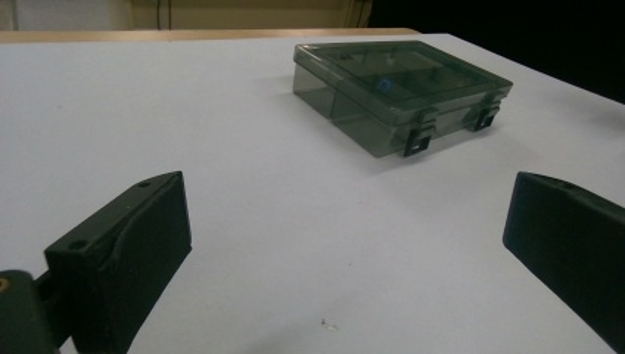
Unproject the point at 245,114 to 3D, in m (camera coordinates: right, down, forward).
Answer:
(-0.058, -0.055, 0.279)

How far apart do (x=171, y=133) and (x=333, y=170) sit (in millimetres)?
124

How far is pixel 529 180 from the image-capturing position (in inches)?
3.43

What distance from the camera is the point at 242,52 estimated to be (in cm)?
39.0

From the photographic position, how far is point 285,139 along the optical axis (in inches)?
10.20

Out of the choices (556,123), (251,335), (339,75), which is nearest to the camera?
(251,335)

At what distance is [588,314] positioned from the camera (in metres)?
0.073

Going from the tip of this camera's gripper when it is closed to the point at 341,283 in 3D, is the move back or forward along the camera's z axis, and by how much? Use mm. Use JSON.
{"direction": "forward", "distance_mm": 53}

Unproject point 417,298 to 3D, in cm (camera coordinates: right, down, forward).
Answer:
(5.5, 6.3, 16.7)

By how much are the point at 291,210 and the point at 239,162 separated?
0.182 ft

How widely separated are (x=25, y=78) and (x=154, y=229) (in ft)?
0.920

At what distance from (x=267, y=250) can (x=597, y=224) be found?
0.137 meters

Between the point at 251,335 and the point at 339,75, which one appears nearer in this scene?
the point at 251,335

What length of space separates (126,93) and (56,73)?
6.5 centimetres

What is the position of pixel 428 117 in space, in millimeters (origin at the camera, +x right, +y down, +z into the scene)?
(92, -48, 254)

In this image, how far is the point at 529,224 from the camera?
88 mm

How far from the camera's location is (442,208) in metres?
0.228

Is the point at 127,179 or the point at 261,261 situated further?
the point at 127,179

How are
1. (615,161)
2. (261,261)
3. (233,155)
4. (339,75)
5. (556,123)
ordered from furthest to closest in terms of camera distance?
(556,123), (615,161), (339,75), (233,155), (261,261)

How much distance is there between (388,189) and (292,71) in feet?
0.679

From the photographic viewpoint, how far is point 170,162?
21.2 centimetres

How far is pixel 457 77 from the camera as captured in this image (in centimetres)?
35.4

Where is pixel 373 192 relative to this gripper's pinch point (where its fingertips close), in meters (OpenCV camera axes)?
(0.034, 0.009, 0.116)

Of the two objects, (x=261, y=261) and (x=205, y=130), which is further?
(x=205, y=130)

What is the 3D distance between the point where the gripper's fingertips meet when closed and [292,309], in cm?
7.3

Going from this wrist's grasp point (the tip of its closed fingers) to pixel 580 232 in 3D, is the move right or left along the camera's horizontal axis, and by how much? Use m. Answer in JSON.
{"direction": "right", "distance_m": 0.053}

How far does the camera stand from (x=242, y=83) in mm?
324
